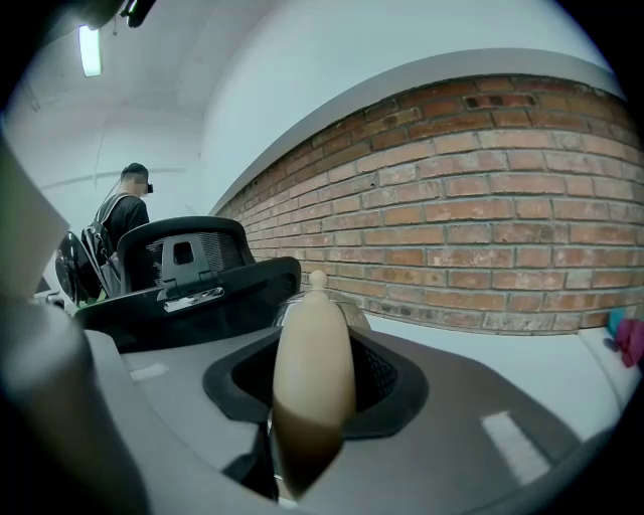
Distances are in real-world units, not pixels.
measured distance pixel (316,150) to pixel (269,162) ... 0.264 metres
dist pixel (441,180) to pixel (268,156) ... 0.671 metres
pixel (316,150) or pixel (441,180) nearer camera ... pixel (441,180)
